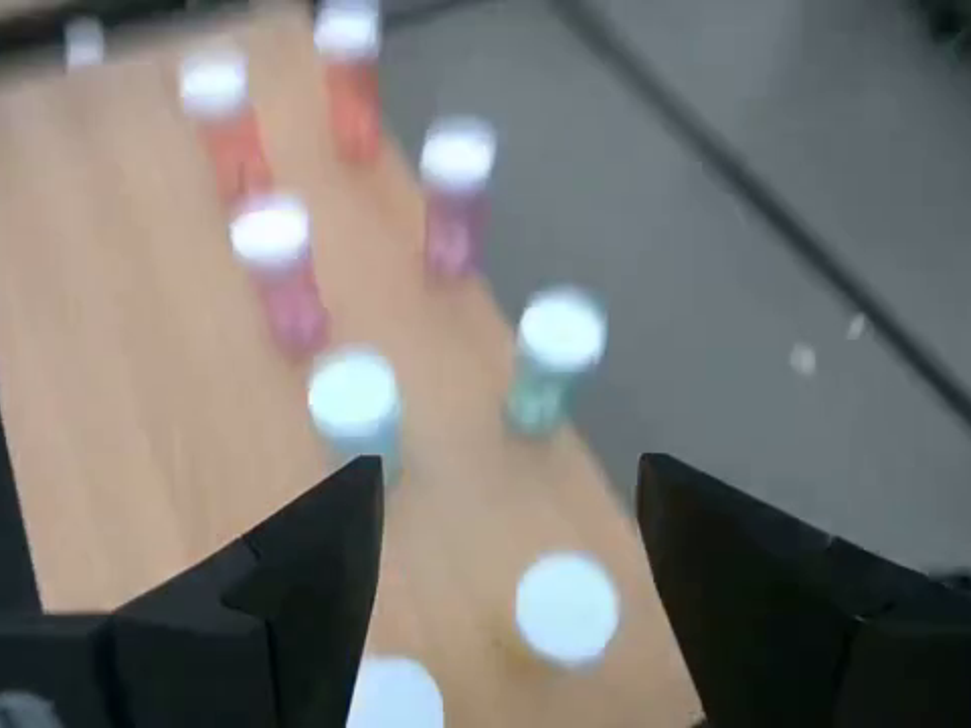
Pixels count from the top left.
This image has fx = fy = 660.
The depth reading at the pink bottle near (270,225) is 21.8cm.
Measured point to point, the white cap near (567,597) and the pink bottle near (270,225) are 14.8cm apart.
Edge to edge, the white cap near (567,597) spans 2.6cm.
